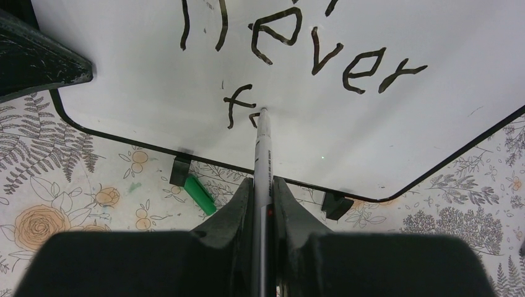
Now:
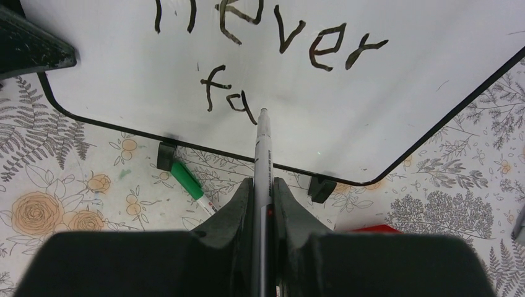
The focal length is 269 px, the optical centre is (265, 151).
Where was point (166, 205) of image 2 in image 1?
[177, 219]
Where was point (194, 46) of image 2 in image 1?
[220, 65]
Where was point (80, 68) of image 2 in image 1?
[95, 83]
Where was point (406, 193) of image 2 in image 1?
[419, 209]
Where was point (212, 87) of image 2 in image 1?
[235, 105]
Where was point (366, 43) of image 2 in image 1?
[404, 67]
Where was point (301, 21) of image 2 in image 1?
[338, 44]
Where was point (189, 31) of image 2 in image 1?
[217, 50]
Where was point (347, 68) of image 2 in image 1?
[380, 91]
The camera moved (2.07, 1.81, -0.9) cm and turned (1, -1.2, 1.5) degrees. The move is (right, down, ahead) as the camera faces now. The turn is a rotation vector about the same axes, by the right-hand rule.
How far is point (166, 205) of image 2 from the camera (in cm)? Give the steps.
Same point in image 1: (177, 219)
Lens distortion: small
With the camera's turn undone = (177, 219) rotated by (-1, 1.2, -1.5) degrees = (185, 226)
Parallax in y = 226 − 205 = 21 px
Pixels from centre = 226 − 151 = 75 px
Depth = (focal length × move down − pixels from centre × move ahead) ÷ parallax = (269 × 1.81 − 75 × (-0.9)) ÷ 21 = (486.89 − (-67.5)) ÷ 21 = 554.39 ÷ 21 = 26.4 cm
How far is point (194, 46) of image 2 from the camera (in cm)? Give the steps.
Same point in image 1: (220, 65)
Lens distortion: small
With the camera's turn undone = (220, 65) rotated by (-1, 1.2, -1.5) degrees = (224, 72)
Parallax in x = 224 − 194 = 30 px
Pixels from centre = 224 − 265 = -41 px
Depth = (focal length × move right − pixels from centre × move ahead) ÷ parallax = (269 × 2.07 − (-41) × (-0.9)) ÷ 30 = (556.83 − 36.9) ÷ 30 = 519.93 ÷ 30 = 17.3 cm
